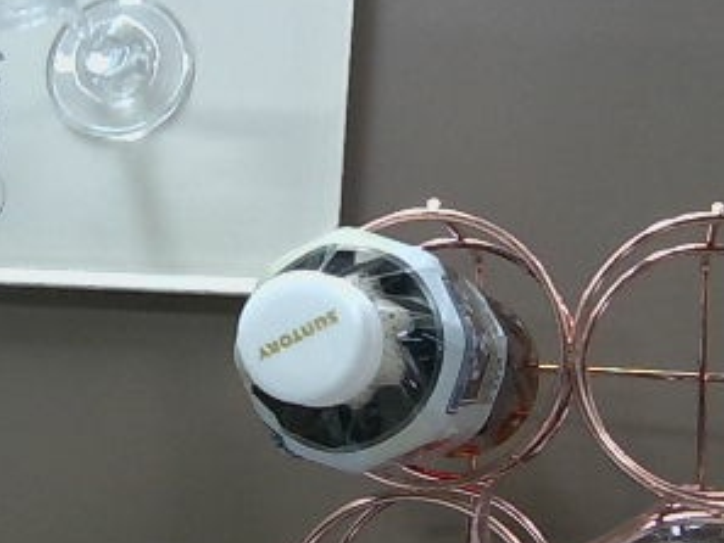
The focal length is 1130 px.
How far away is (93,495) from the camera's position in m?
0.49

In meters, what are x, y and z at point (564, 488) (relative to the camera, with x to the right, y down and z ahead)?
(0.085, 0.091, 0.473)

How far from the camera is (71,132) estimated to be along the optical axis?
527mm

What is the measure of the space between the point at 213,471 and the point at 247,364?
0.686 feet

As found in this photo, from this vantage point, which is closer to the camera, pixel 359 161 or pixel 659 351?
pixel 659 351

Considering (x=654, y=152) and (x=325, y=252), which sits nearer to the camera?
(x=325, y=252)

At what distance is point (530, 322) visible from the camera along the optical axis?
0.49 meters

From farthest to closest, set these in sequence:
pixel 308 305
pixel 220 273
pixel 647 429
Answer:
pixel 220 273 > pixel 647 429 > pixel 308 305

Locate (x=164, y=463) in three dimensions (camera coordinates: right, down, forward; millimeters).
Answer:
(-86, 84, 494)

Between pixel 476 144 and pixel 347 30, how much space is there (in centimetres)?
7.9

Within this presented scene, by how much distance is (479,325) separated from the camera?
0.33 m

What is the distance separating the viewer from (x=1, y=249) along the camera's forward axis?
520mm

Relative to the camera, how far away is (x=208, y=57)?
527 millimetres

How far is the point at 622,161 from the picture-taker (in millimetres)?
496

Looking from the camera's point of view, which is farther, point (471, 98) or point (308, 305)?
point (471, 98)

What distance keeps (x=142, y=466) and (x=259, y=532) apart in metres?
0.06

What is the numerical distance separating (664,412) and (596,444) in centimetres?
3.2

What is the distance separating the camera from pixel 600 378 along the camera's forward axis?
1.576ft

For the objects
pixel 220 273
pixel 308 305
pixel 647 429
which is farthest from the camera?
pixel 220 273

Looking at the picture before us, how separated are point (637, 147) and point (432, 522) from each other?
0.609 feet

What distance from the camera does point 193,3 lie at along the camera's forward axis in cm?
53.3

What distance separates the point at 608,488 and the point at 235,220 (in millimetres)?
199

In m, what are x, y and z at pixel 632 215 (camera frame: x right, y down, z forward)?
(0.118, -0.024, 0.492)
